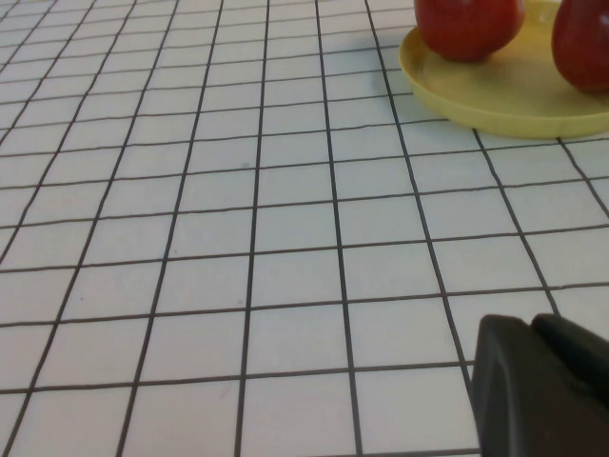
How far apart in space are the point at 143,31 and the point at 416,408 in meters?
0.471

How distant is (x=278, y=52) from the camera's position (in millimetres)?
498

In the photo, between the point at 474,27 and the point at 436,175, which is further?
the point at 474,27

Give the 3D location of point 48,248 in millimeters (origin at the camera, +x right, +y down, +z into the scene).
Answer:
(-148, 7, 340)

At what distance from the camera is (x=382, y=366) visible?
10.02 inches

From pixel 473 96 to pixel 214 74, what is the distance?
21.0 centimetres

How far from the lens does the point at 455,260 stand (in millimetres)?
296

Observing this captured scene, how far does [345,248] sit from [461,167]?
0.320 feet

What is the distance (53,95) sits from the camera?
485 millimetres

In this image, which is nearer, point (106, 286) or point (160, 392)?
point (160, 392)

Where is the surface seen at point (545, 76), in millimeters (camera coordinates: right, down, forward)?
(176, -114, 415)

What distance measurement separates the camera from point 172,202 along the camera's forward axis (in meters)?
0.359

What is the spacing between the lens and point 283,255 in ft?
1.026

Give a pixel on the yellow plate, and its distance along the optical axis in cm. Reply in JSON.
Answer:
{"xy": [476, 100], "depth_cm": 40.3}

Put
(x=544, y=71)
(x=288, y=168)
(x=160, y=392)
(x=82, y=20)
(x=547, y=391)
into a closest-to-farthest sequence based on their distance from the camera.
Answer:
(x=547, y=391) → (x=160, y=392) → (x=288, y=168) → (x=544, y=71) → (x=82, y=20)

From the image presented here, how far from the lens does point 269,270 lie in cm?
30.5

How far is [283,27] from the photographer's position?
21.17 inches

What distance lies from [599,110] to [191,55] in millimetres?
330
